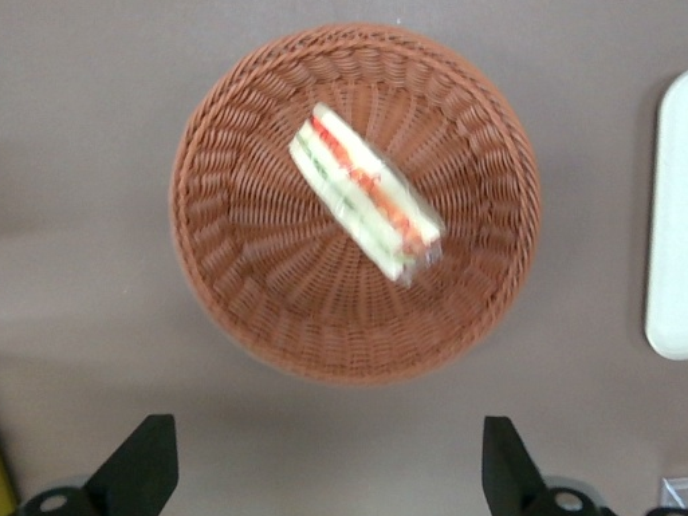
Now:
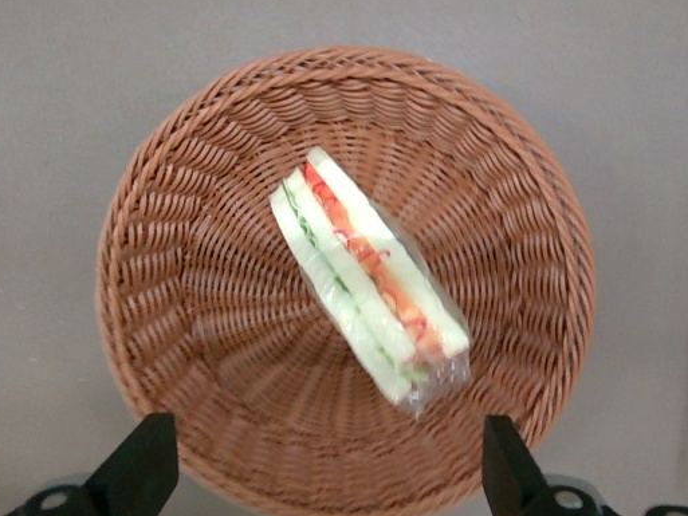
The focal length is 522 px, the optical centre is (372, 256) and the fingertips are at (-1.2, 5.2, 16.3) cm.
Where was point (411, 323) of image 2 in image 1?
[399, 224]
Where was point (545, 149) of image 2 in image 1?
[490, 85]
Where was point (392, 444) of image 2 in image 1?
[403, 324]
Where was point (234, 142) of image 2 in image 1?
[256, 107]
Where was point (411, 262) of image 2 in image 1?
[396, 181]
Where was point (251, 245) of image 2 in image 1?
[278, 184]
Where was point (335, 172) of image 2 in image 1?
[335, 121]
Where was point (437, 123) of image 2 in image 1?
[408, 74]
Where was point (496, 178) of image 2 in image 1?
[459, 111]
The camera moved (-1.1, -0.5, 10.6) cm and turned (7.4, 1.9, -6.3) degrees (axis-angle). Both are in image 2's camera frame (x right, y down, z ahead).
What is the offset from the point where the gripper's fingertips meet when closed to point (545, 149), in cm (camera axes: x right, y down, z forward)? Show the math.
In image 1: (490, 85)
Lens distortion: small
With the camera's turn undone = (490, 85) rotated by (-7.4, -1.9, 6.3) degrees = (482, 170)
Disparity in x = 482 - 545 = -63 px
Pixels from centre = 482 - 372 = 110 px
Depth = (focal length × move right - pixels from centre × move ahead) / disparity = (522 × (-1.1) - 110 × 10.6) / (-63) = (-574.2 - 1166) / (-63) = -1740.2 / (-63) = 27.6 cm
Right of the camera = (x - centre x) × depth / focal length = (545 - 372) × 27.6 / 522 = 9.1 cm
Down from the camera = (y - centre y) × depth / focal length = (149 - 256) × 27.6 / 522 = -5.7 cm
Offset = (right, down, depth) - fingertips = (9.1, -5.7, 27.6) - (-1.2, 5.2, 16.3) = (10.3, -10.9, 11.3) cm
Between the fingers? no
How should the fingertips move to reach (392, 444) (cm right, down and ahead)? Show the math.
In image 1: (403, 324)
Lens distortion: small
With the camera's turn undone = (403, 324) rotated by (-7.4, -1.9, 6.3) degrees = (375, 396)
Disparity in y = 396 - 444 = -48 px
Pixels from centre = 396 - 256 = 140 px
Depth = (focal length × move down - pixels from centre × move ahead) / disparity = (522 × (-0.5) - 140 × 10.6) / (-48) = (-261 - 1484) / (-48) = -1745 / (-48) = 36.4 cm
Right of the camera = (x - centre x) × depth / focal length = (392 - 372) × 36.4 / 522 = 1.4 cm
Down from the camera = (y - centre y) × depth / focal length = (444 - 256) × 36.4 / 522 = 13.1 cm
Offset = (right, down, depth) - fingertips = (1.4, 13.1, 36.4) - (-1.2, 5.2, 16.3) = (2.6, 7.9, 20.1) cm
Between the fingers? no
